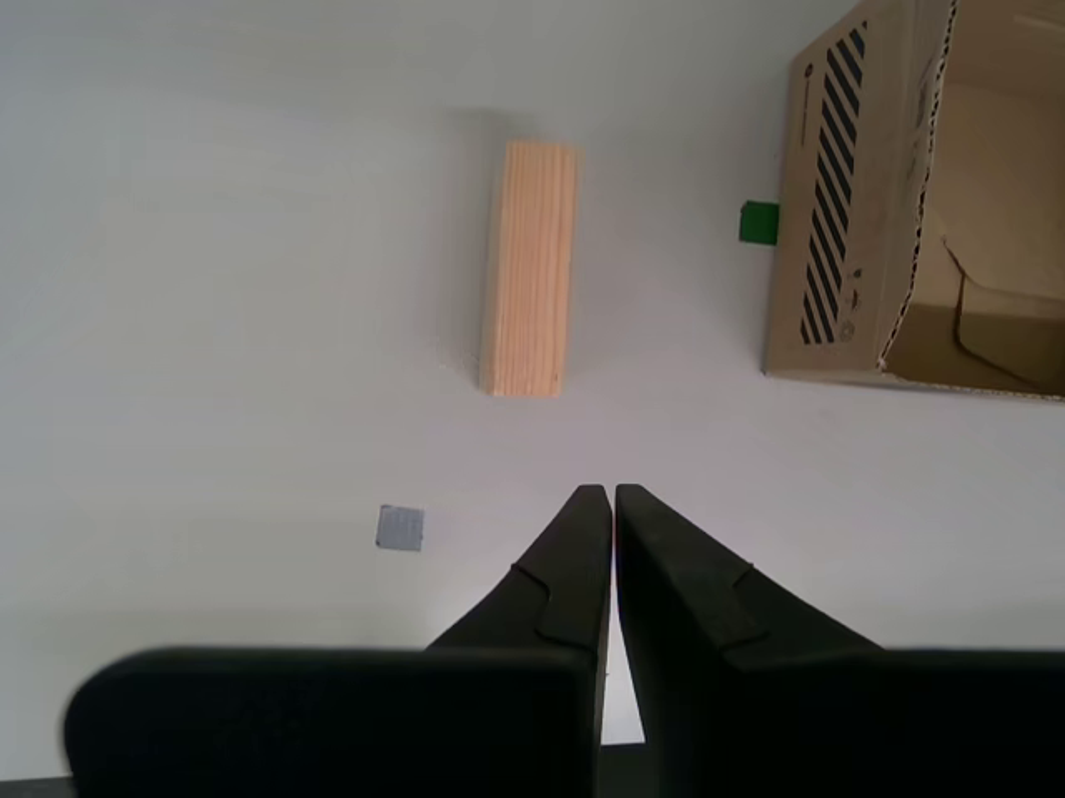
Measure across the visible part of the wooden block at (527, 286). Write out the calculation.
Real size ≈ 11.1 cm
Edges: (521, 395), (537, 144)
Size in pixels = sqrt((537 - 521)^2 + (395 - 144)^2) = 252 px
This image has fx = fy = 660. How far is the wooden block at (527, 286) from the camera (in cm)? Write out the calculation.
Depth = focal length * real size / size in pixels = 660 * 11.1 / 252 = 29.1 cm
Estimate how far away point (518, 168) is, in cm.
28.8
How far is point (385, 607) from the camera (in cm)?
36.5
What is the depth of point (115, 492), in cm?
33.3
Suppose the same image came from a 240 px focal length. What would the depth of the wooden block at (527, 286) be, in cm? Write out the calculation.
Depth = focal length * real size / size in pixels = 240 * 11.1 / 252 = 10.6 cm
